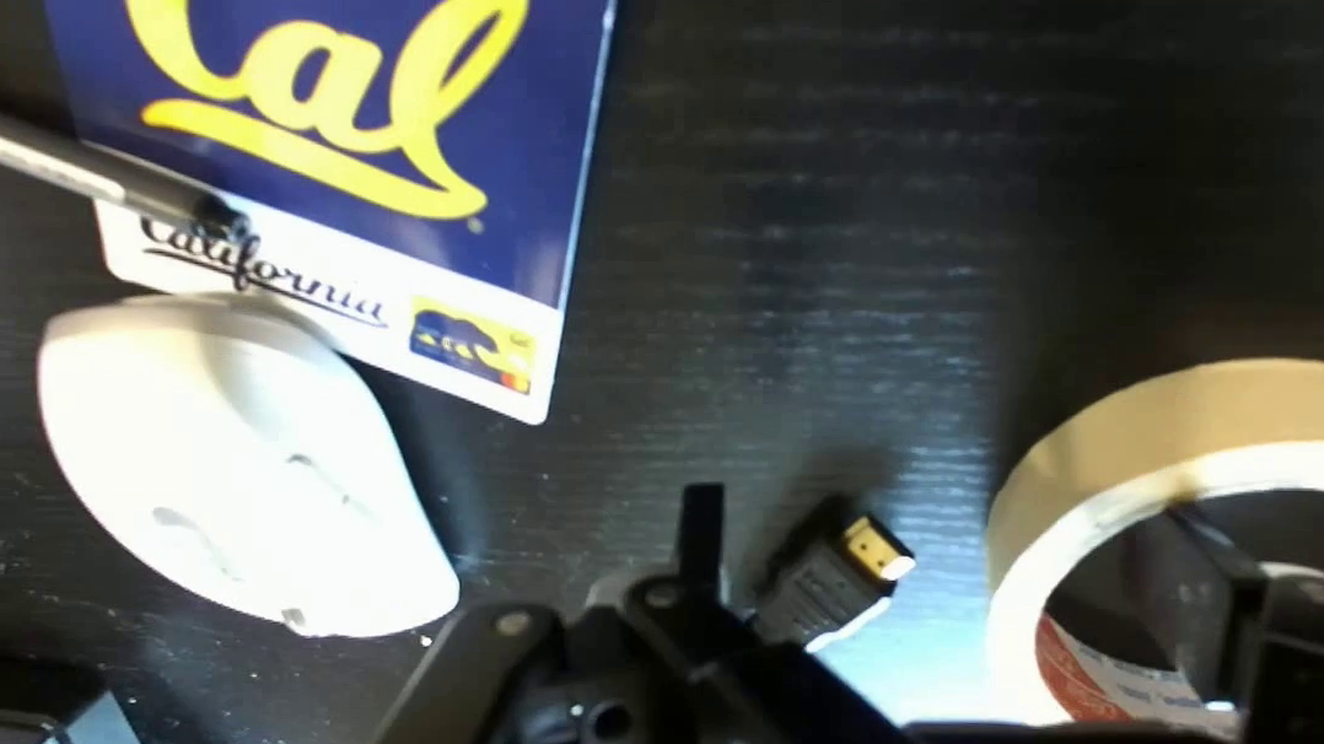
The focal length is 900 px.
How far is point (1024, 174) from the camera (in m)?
0.147
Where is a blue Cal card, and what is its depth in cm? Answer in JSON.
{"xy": [346, 173], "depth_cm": 16.3}
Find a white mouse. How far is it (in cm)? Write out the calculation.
Pixel: (224, 456)
Endpoints: (107, 530), (381, 408)
Size in the image = sqrt((381 - 107)**2 + (530 - 408)**2) = 300 px
Real size ~ 6.4 cm
Distance from the camera = focal length * real size / size in the image = 900 * 6.4 / 300 = 19.2 cm
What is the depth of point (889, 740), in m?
0.086
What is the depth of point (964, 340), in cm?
16.8
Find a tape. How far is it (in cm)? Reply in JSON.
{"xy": [1266, 411], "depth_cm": 15.2}
